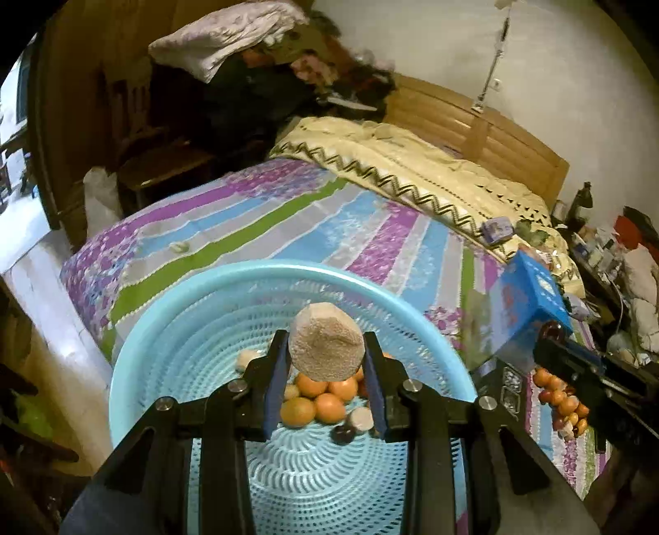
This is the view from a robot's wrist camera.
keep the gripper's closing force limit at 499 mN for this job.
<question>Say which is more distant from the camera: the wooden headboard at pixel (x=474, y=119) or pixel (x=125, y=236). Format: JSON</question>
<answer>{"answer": "wooden headboard at pixel (x=474, y=119)"}</answer>
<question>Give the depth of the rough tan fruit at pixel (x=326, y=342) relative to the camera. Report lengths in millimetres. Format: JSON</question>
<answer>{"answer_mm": 100}</answer>
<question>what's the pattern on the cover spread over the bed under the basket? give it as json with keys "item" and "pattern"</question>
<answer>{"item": "bedspread", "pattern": "multicolored stripes with floral bands"}</answer>
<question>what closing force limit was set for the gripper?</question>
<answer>499 mN</answer>
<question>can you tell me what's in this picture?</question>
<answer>a black gripper holds a rough tan roundish item over a light blue plastic basket with small orange fruits in it, in a cluttered bedroom with a striped bedspread.</answer>
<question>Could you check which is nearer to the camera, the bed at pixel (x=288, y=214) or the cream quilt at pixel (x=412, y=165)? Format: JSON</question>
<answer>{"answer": "bed"}</answer>
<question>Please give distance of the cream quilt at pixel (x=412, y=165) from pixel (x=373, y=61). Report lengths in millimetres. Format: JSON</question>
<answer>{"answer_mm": 1037}</answer>
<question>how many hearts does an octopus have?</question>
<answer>three</answer>
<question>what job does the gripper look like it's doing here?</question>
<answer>moving fruit in or out of a basket</answer>
